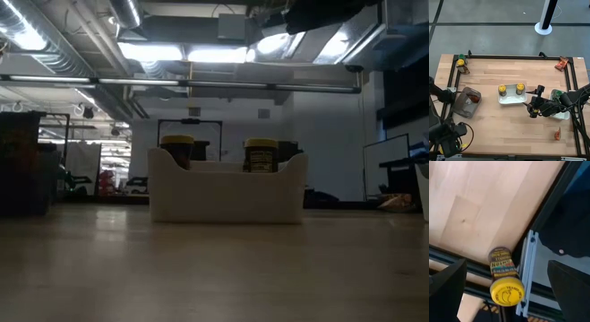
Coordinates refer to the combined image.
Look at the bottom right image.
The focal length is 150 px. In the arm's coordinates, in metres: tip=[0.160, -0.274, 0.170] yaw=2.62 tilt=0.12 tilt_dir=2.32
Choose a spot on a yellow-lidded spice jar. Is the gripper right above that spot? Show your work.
Yellow-lidded spice jar: pixel (506, 285)
Spot straight below the gripper: (484, 215)
Offset right in the image ~ 0.019 m
Offset up in the image ~ -0.075 m
Image right, in the arm's axes = (cos(yaw), sin(yaw)) = (cos(2.62), sin(2.62)) = (-0.867, 0.498)
Image up, in the arm's axes = (-sin(yaw), cos(yaw)) = (-0.498, -0.867)
Move = offset right * image right + offset up * image up = 0.019 * (-0.867, 0.498) + (-0.075) * (-0.498, -0.867) = (0.021, 0.074) m
New position = tip + move = (0.160, -0.274) + (0.021, 0.074) = (0.181, -0.200) m
Length of the move = sqrt(0.021**2 + 0.074**2) = 0.077 m
Lined up (within 0.02 m)? 0.077 >= 0.02, so no
